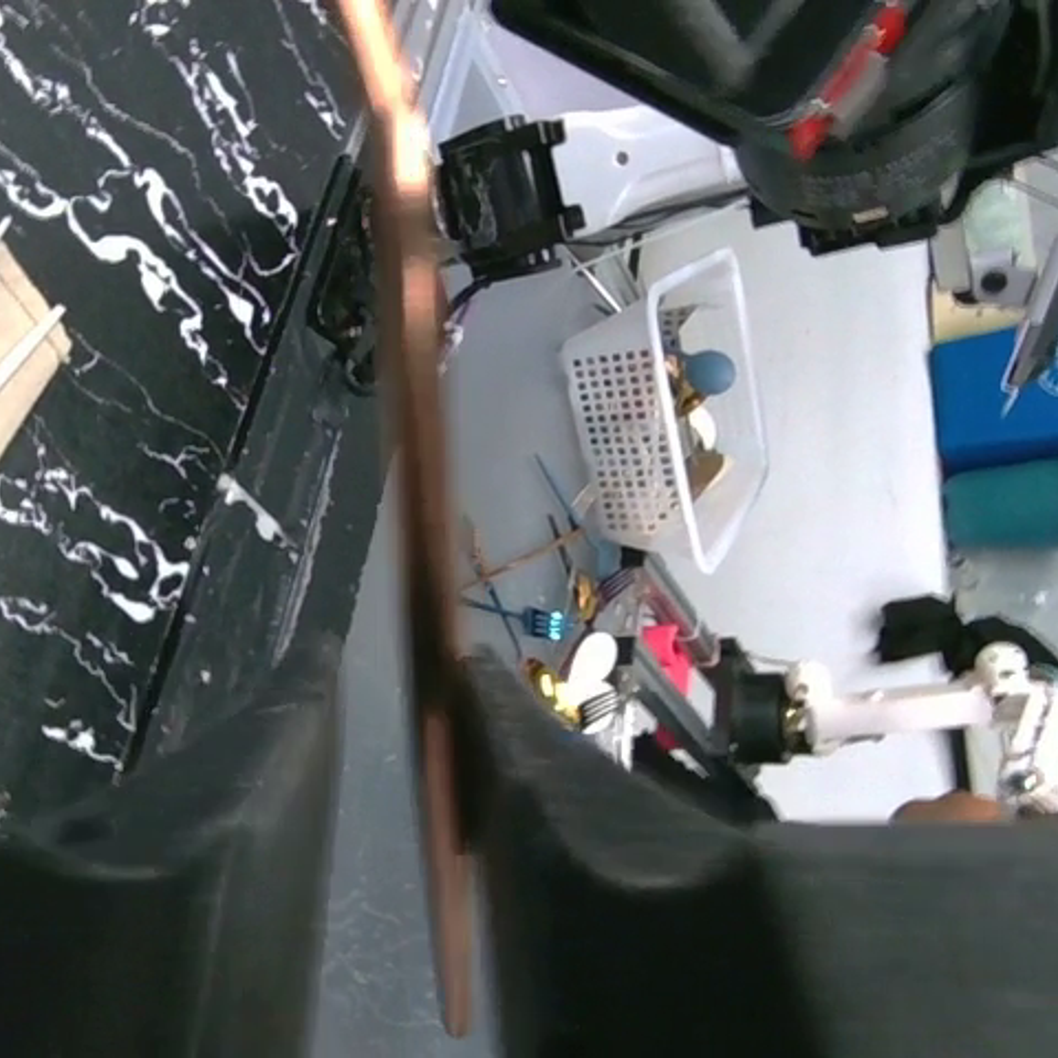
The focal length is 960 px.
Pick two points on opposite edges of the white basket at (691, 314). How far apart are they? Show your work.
Real size ≈ 23.4 cm
Edges: (647, 293), (692, 561)
Size in the image = √((692 − 647)² + (561 − 293)²) = 272 px
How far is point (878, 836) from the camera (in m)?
0.033
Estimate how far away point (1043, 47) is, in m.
0.191
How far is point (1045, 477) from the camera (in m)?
2.335
